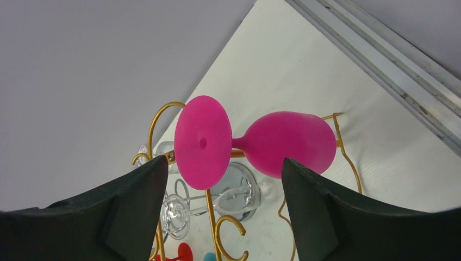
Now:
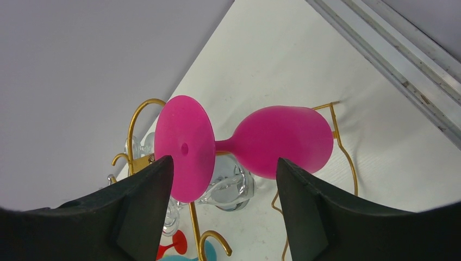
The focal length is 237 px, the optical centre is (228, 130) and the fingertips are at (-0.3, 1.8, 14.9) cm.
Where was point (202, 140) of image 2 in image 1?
[220, 134]
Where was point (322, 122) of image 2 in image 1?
[327, 128]
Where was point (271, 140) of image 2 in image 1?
[279, 139]
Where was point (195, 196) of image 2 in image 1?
[211, 184]
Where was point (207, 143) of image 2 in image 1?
[224, 137]
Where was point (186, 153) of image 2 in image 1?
[204, 146]
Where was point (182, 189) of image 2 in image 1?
[198, 179]
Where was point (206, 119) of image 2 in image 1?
[225, 116]
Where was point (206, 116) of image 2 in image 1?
[225, 113]
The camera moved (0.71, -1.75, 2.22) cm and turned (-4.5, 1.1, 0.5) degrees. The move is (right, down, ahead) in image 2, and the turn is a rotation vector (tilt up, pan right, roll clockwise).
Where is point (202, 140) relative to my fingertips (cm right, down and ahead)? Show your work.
Match in image 1: (220, 134)
Lens distortion: small
With the camera's turn undone = (220, 134) rotated by (4.5, -1.1, -0.5) degrees = (215, 115)
Disparity in y = 115 - 140 = -25 px
Pixels from centre = 115 - 130 = -15 px
Depth = (focal length · move down - pixels from centre · move ahead) / disparity = (237 · (-1.75) - (-15) · 2.22) / (-25) = (-414.75 - (-33.3)) / (-25) = -381.45 / (-25) = 15.3 cm
Right of the camera = (x - centre x) · depth / focal length = (202 - 228) · 15.3 / 237 = -1.7 cm
Down from the camera = (y - centre y) · depth / focal length = (140 - 130) · 15.3 / 237 = 0.6 cm
Offset = (right, down, depth) - fingertips = (-1.7, 0.6, 15.3) - (-0.3, 1.8, 14.9) = (-1.4, -1.2, 0.4) cm
Between the fingers? maybe
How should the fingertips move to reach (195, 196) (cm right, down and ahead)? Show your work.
Match in image 1: (211, 184)
Lens distortion: small
With the camera's turn undone = (211, 184) rotated by (4.5, -1.1, -0.5) degrees = (207, 165)
Disparity in y = 165 - 196 = -31 px
Pixels from centre = 165 - 130 = 35 px
Depth = (focal length · move down - pixels from centre · move ahead) / disparity = (237 · (-1.75) - 35 · 2.22) / (-31) = (-414.75 - 77.7) / (-31) = -492.45 / (-31) = 15.9 cm
Right of the camera = (x - centre x) · depth / focal length = (195 - 228) · 15.9 / 237 = -2.2 cm
Down from the camera = (y - centre y) · depth / focal length = (196 - 130) · 15.9 / 237 = 4.4 cm
Offset = (right, down, depth) - fingertips = (-2.2, 4.4, 15.9) - (-0.3, 1.8, 14.9) = (-1.9, 2.6, 1.0) cm
Between the fingers? no
